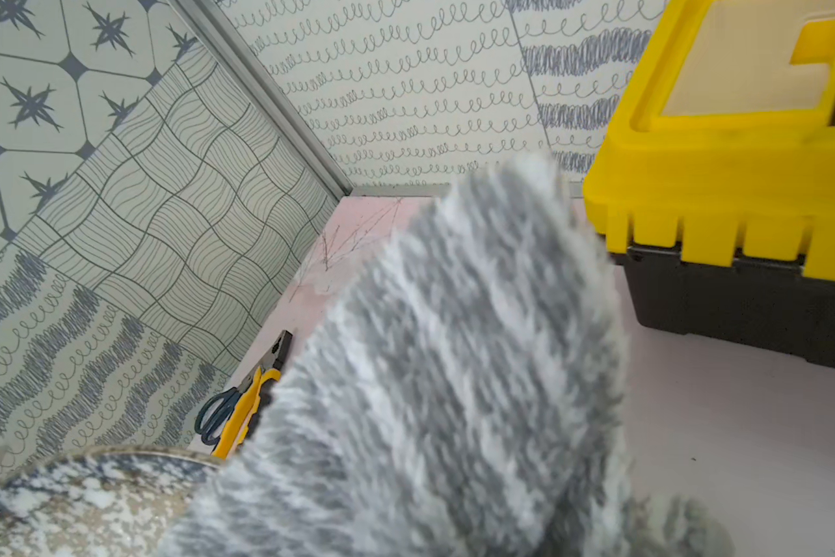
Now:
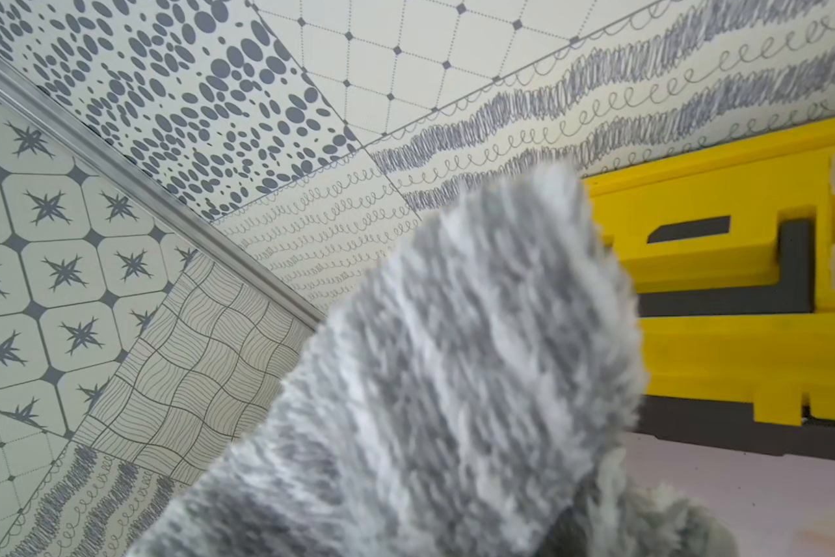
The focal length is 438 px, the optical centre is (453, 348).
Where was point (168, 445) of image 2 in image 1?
[139, 280]
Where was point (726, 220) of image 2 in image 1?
out of view
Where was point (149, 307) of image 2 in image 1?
[128, 96]
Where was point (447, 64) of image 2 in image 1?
out of view
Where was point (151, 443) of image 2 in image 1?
[117, 273]
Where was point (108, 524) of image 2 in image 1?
[57, 359]
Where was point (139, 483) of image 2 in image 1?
[99, 318]
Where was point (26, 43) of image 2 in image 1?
out of view
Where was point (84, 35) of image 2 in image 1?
out of view
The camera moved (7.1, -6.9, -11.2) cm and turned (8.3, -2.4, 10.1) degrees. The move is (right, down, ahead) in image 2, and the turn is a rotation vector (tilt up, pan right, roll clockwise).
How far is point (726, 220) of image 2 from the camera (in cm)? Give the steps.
Match in image 1: out of view, so can't triangulate
Estimated depth ≈ 27.3 cm
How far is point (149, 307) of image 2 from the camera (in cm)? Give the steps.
Match in image 1: (128, 96)
Lens distortion: small, but non-square pixels can throw off triangulation
Estimated depth ≈ 66.4 cm
